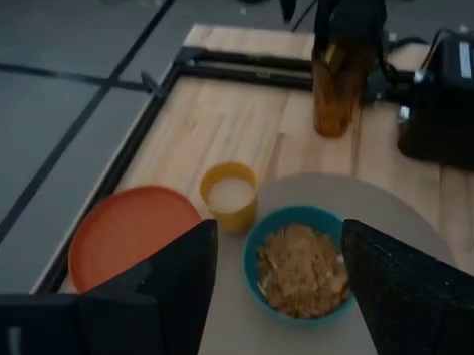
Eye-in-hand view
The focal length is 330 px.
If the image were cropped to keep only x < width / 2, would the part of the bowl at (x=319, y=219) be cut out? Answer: yes
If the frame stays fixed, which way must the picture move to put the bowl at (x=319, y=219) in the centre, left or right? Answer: left
